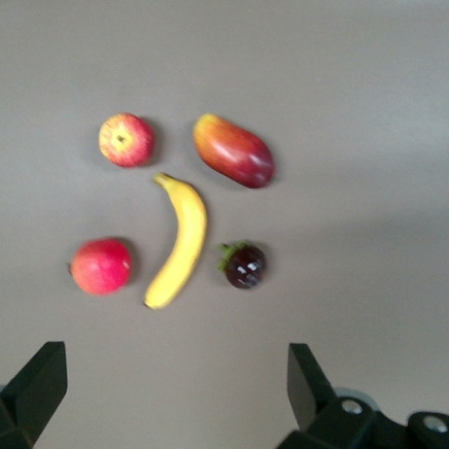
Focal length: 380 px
- Would the centre of the photo get closer to the plain red apple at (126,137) if the plain red apple were nudged slightly leftward?
(A) no
(B) yes
- (A) no
- If you swept your gaze across the photo from one side edge to the other, which edge, right or left, should you start from to reach the plain red apple as early as possible?
(A) left
(B) right
- (A) left
- Sliding a ruler held flat across the picture from its bottom edge upward, which of the plain red apple or the curved yellow banana does the ruler reach first?
(A) the curved yellow banana
(B) the plain red apple
- (A) the curved yellow banana
